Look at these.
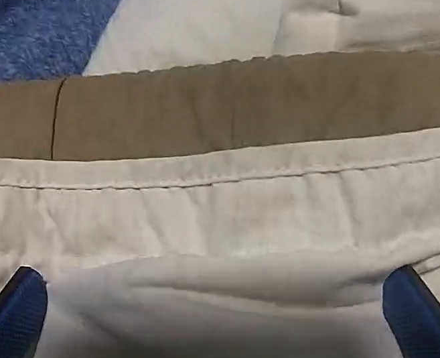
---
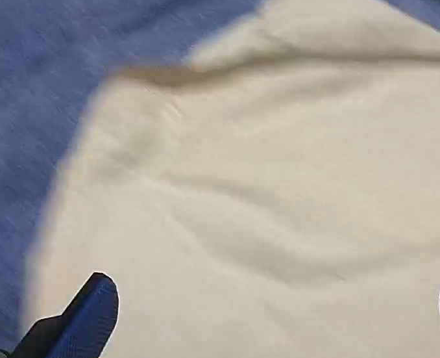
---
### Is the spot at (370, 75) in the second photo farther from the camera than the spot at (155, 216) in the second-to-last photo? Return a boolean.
True

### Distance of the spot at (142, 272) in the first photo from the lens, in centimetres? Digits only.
10.7

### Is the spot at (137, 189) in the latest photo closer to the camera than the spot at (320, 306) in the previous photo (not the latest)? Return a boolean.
False

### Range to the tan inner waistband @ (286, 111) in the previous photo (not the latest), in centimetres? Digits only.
10.7

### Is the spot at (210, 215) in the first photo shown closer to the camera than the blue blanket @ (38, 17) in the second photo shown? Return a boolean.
True

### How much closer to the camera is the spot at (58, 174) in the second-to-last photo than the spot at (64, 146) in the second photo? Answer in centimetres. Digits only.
23.7

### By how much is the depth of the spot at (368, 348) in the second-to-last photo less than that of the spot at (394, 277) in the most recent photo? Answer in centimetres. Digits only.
7.8

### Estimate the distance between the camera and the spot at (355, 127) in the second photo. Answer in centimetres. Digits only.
23.7

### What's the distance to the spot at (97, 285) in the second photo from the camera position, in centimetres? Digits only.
10.1

